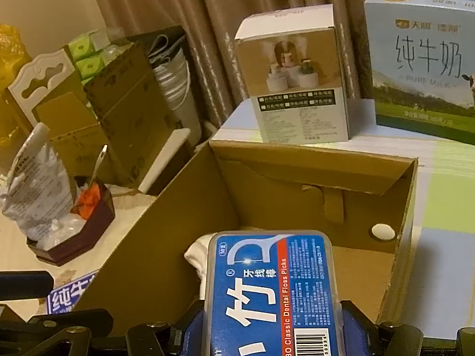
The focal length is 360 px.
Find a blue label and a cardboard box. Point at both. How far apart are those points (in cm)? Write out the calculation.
Blue label: at (272, 326), depth ~ 12.1 cm
Cardboard box: at (286, 51), depth ~ 43.5 cm
Offset across the image ~ 25.8 cm
Depth offset = 43.5 - 12.1 = 31.4 cm
Total distance = sqrt(offset across the image**2 + depth offset**2) = sqrt(25.8**2 + 31.4**2) = 40.6 cm
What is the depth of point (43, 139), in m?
0.90
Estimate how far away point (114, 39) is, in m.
1.14
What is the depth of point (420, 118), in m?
0.48
